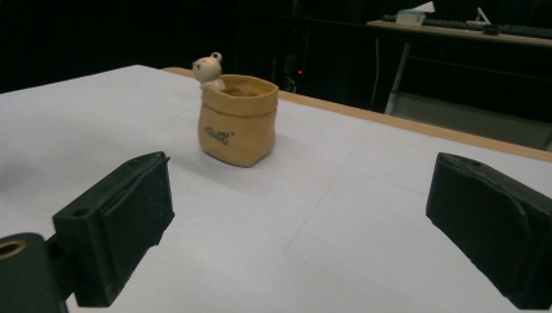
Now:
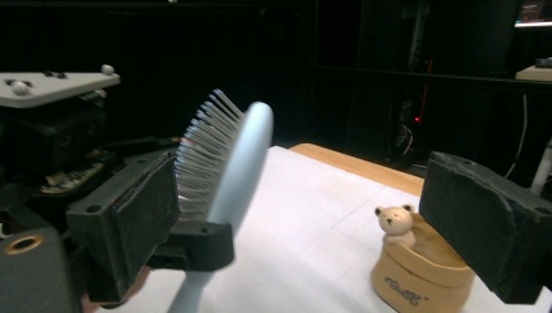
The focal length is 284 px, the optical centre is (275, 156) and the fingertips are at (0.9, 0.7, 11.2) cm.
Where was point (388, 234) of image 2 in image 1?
[201, 82]
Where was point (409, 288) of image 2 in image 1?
[220, 129]
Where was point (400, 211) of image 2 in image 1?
[208, 59]
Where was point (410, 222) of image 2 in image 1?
[218, 68]
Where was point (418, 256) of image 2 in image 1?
[222, 93]
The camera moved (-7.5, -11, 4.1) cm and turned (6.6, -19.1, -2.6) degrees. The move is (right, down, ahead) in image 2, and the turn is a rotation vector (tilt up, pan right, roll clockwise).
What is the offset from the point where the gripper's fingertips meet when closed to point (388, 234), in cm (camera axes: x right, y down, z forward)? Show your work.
In image 1: (201, 82)
Lens distortion: small
Without the rotation = (201, 82) rotated by (-6.6, 19.1, 2.6) degrees = (300, 117)
Parallax in y = 117 - 234 = -117 px
Pixels from centre = 117 - 156 = -39 px
Depth = (focal length × move down - pixels from centre × move ahead) / parallax = (284 × (-11) - (-39) × 4.1) / (-117) = (-3124 - (-159.9)) / (-117) = -2964.1 / (-117) = 25.3 cm
Right of the camera = (x - centre x) × depth / focal length = (388 - 275) × 25.3 / 284 = 10.1 cm
Down from the camera = (y - centre y) × depth / focal length = (234 - 156) × 25.3 / 284 = 6.9 cm
Offset = (right, down, depth) - fingertips = (10.1, 6.9, 25.3) - (0.9, 0.7, 11.2) = (9.2, 6.2, 14.1) cm
Between the fingers? no
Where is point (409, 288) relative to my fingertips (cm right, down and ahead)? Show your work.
In image 1: (220, 129)
Lens distortion: small
Without the rotation = (220, 129) rotated by (-6.6, 19.1, 2.6) degrees = (316, 162)
Parallax in y = 162 - 288 = -126 px
Pixels from centre = 162 - 156 = 6 px
Depth = (focal length × move down - pixels from centre × move ahead) / parallax = (284 × (-11) - 6 × 4.1) / (-126) = (-3124 - 24.6) / (-126) = -3148.6 / (-126) = 25.0 cm
Right of the camera ≈ 11.9 cm
Down from the camera ≈ 11.7 cm
Offset = (right, down, depth) - fingertips = (11.9, 11.7, 25.0) - (0.9, 0.7, 11.2) = (11.0, 11.0, 13.8) cm
Between the fingers? no
